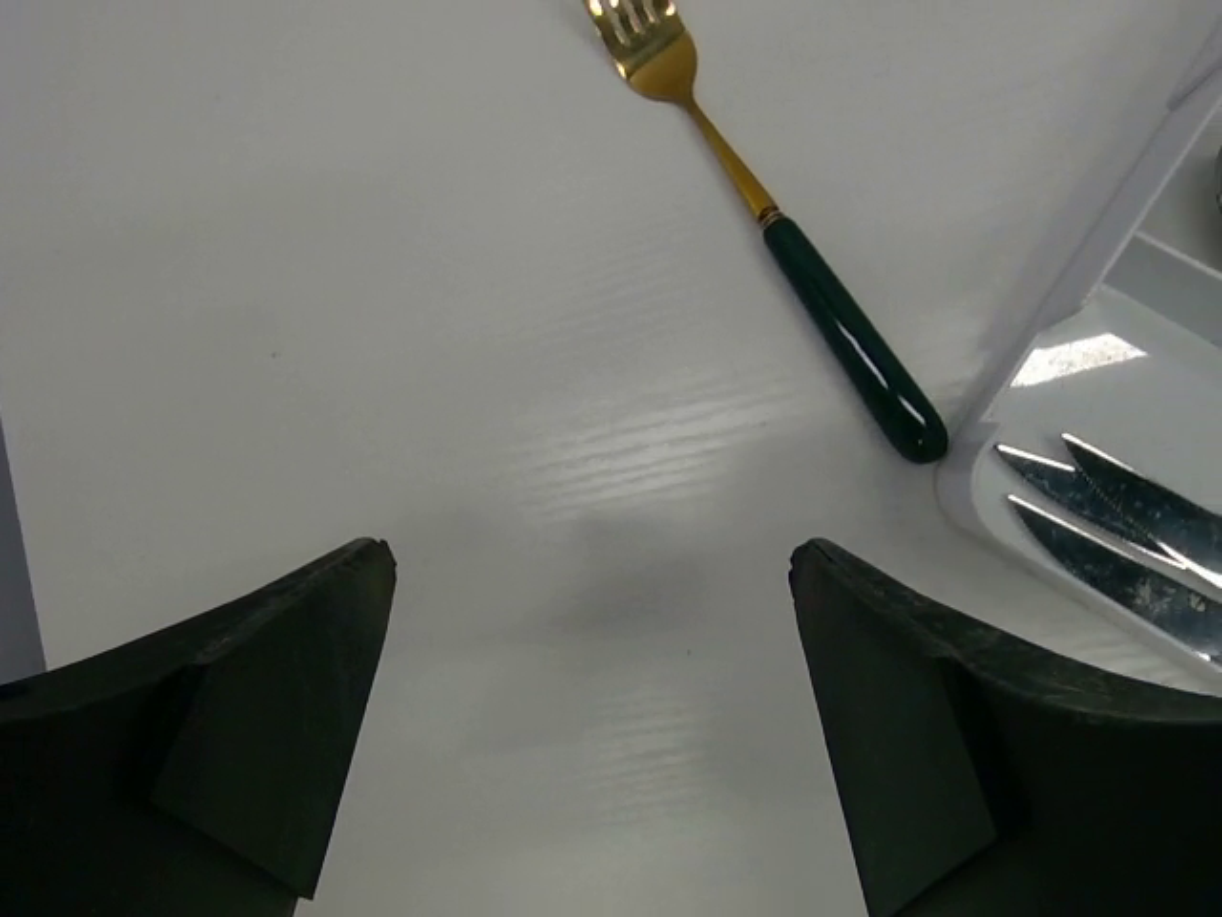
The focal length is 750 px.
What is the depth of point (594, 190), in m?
0.236
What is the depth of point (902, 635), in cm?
9.3
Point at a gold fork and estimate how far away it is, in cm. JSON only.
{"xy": [652, 46], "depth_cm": 22.7}
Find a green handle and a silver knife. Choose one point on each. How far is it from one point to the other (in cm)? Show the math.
Green handle: pixel (892, 396), depth: about 21.3 cm
Silver knife: pixel (1186, 533), depth: about 20.2 cm
Offset in the image plane: about 8.6 cm
Depth offset = 21.3 - 20.2 = 1.1 cm
Distance = sqrt(offset in the image plane^2 + depth offset^2) = sqrt(8.6^2 + 1.1^2) = 8.7 cm
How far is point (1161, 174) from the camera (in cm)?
19.2
